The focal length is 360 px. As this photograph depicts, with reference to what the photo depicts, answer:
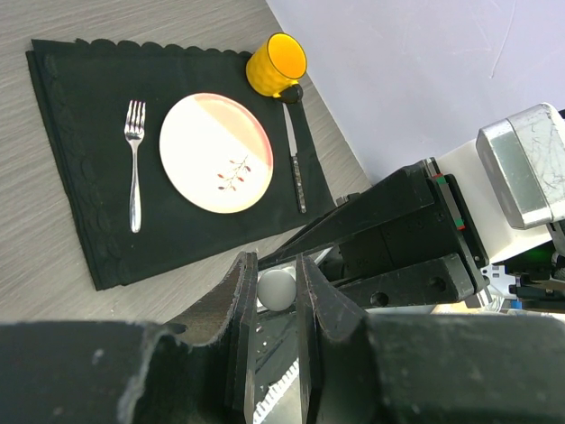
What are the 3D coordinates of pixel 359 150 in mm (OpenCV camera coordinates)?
(191, -152, 872)

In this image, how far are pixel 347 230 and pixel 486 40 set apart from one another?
0.576 m

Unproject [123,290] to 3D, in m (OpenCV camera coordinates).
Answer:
(-0.224, 0.110, 0.496)

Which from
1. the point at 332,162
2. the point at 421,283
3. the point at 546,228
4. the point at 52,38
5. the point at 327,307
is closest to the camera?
the point at 327,307

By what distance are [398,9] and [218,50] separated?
339 mm

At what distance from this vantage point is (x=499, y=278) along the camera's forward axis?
1.566 feet

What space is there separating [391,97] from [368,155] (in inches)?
6.29

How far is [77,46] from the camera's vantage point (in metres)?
0.508

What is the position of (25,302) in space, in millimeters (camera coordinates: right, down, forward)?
(-315, 111, 430)

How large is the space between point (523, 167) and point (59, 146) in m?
0.526

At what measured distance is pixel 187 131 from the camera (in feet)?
1.910

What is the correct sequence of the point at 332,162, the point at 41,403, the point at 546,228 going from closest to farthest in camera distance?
the point at 41,403
the point at 546,228
the point at 332,162

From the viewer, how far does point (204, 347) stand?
43mm

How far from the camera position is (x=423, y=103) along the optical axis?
70.9cm

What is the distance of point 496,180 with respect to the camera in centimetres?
14.1

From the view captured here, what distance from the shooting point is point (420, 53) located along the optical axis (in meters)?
0.662

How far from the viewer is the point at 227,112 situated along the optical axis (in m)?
0.633

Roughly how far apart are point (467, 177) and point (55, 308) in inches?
19.24

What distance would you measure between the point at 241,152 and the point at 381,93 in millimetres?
342

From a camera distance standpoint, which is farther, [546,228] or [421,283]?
[421,283]

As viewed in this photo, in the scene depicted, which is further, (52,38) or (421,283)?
(52,38)

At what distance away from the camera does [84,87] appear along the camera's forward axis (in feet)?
1.652

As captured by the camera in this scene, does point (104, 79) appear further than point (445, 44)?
No
